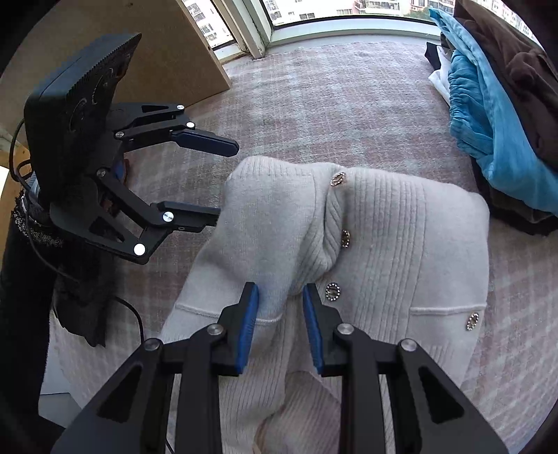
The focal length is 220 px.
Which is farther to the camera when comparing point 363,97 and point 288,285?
point 363,97

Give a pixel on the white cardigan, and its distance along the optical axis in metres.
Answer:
[384,251], 0.106 metres

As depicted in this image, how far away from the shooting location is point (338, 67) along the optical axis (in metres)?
0.213

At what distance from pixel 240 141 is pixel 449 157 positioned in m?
0.217

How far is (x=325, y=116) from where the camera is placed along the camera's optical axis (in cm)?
19.5

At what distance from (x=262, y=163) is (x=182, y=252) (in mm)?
130

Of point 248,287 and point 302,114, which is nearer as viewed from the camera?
point 248,287

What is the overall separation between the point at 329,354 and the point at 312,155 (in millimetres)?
166

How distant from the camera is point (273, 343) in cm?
12.4

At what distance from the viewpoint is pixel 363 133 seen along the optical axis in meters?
0.178

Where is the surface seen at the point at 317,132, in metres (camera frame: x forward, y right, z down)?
(0.192, 0.036, -0.097)

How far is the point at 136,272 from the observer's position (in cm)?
21.7

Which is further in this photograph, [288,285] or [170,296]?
[170,296]

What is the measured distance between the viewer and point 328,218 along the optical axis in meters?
0.118

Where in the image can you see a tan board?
(167, 52)

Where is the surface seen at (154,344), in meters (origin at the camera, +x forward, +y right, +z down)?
(0.062, -0.047, 0.042)

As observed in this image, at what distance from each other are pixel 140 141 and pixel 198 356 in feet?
0.505

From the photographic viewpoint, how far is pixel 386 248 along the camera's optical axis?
106 millimetres

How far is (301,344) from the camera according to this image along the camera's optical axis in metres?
0.123
